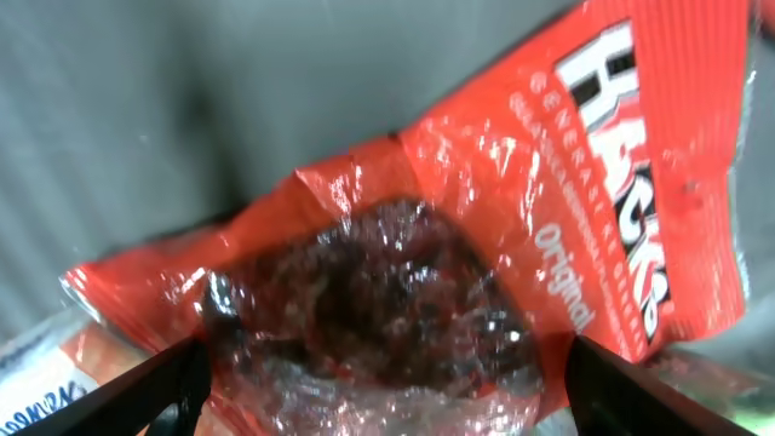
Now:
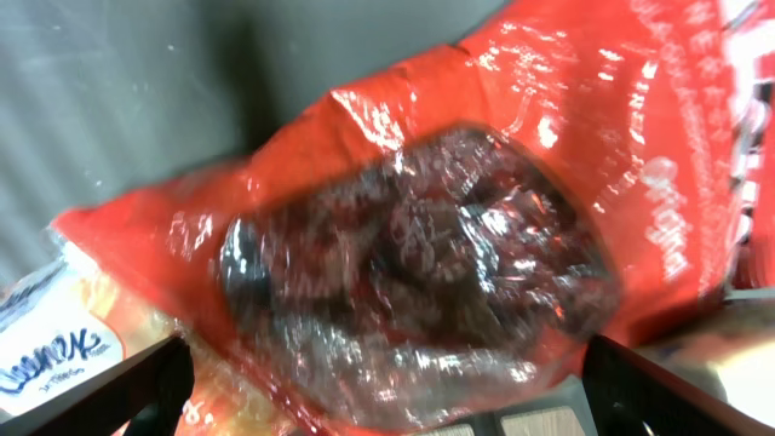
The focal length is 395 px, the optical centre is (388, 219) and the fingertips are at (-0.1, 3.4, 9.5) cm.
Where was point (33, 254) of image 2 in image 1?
[17, 318]
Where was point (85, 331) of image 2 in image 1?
[73, 384]
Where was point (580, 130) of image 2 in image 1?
[485, 198]
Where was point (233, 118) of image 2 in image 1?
[200, 192]
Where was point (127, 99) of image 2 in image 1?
[104, 181]
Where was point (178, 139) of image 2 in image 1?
[150, 212]
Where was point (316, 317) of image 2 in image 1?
[279, 358]
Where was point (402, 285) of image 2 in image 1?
[351, 332]
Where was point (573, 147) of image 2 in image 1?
[482, 216]
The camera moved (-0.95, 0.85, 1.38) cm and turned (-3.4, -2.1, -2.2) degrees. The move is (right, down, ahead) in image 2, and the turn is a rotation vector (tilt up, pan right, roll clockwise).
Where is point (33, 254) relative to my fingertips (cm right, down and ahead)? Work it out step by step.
Match in image 1: (17, 318)
Lens distortion: small
With the camera's turn undone = (17, 318) rotated by (3.4, 2.1, 2.2) degrees = (45, 277)
Shift in y = 277 - 254 = 23 px
Pixels from centre = 277 - 219 = 58 px
Depth = (focal length * move down - pixels from centre * move ahead) / shift = (395 * 0.85 - 58 * 1.38) / 23 = (335.75 - 80.04) / 23 = 255.71 / 23 = 11.1 cm
Right of the camera = (x - centre x) * depth / focal length = (33 - 388) * 11.1 / 395 = -10.0 cm
Down from the camera = (y - centre y) * depth / focal length = (254 - 219) * 11.1 / 395 = 1.0 cm
From the fingertips = (right, down, depth) - fingertips = (-10.0, 1.0, 11.1) - (-0.1, 3.4, 9.5) = (-9.9, -2.4, 1.6) cm
Would the fingertips close on that exact spot? no
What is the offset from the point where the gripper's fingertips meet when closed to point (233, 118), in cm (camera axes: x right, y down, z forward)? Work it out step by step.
Match in image 1: (200, 192)
Lens distortion: small
With the camera's turn undone = (200, 192) rotated by (3.4, 2.1, 2.2) degrees = (218, 162)
Shift in y = 162 - 118 = 44 px
Pixels from centre = 162 - 219 = -57 px
Depth = (focal length * move down - pixels from centre * move ahead) / shift = (395 * 0.85 - (-57) * 1.38) / 44 = (335.75 - (-78.66)) / 44 = 414.41 / 44 = 9.4 cm
Right of the camera = (x - centre x) * depth / focal length = (233 - 388) * 9.4 / 395 = -3.7 cm
Down from the camera = (y - centre y) * depth / focal length = (118 - 219) * 9.4 / 395 = -2.4 cm
From the fingertips = (right, down, depth) - fingertips = (-3.7, -2.4, 9.4) - (-0.1, 3.4, 9.5) = (-3.6, -5.8, -0.1) cm
Would the fingertips close on that exact spot? no
